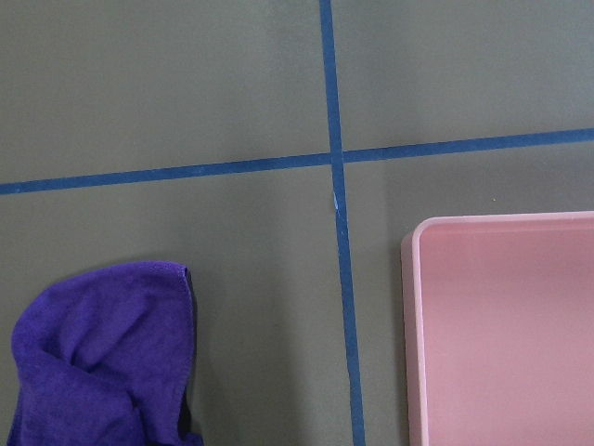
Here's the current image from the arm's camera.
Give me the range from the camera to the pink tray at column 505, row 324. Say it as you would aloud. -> Thirty-five centimetres.
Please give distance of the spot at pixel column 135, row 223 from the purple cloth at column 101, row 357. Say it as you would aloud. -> Twelve centimetres.
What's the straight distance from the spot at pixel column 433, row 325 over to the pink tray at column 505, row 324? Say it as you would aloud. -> Six centimetres.
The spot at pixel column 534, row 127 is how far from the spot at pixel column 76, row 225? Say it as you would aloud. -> Forty-one centimetres.
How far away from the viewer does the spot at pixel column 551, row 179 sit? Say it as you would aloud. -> Thirty-six centimetres.
